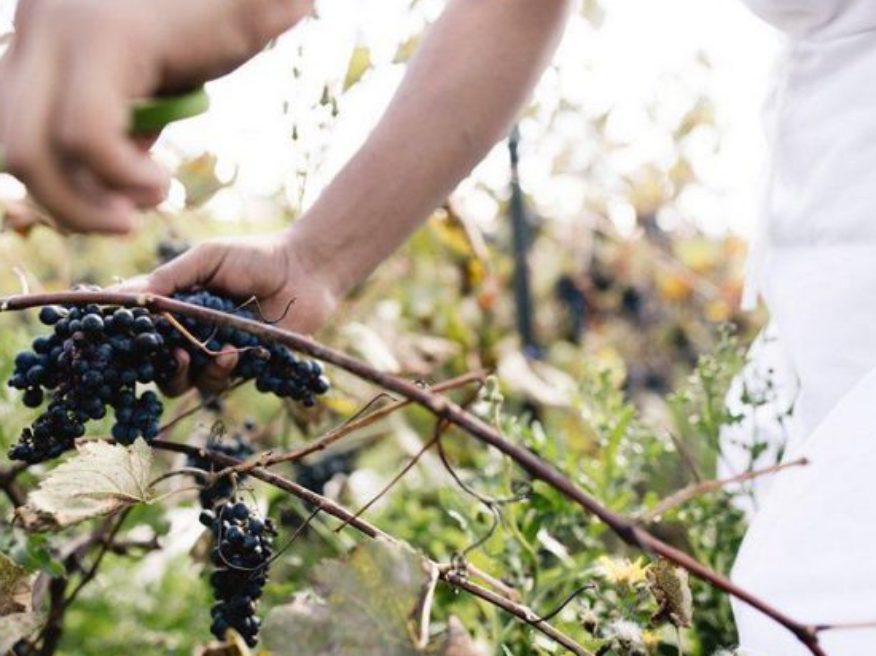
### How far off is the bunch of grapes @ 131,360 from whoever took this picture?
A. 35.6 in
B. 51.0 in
A. 35.6 in

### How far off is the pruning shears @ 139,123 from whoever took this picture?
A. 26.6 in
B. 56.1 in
A. 26.6 in

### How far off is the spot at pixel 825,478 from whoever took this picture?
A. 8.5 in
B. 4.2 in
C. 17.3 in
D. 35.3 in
D. 35.3 in

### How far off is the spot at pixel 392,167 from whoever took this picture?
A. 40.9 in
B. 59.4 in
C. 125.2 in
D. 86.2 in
A. 40.9 in

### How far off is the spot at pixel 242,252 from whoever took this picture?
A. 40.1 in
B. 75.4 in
A. 40.1 in

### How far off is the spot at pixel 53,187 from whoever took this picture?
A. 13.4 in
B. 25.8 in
B. 25.8 in

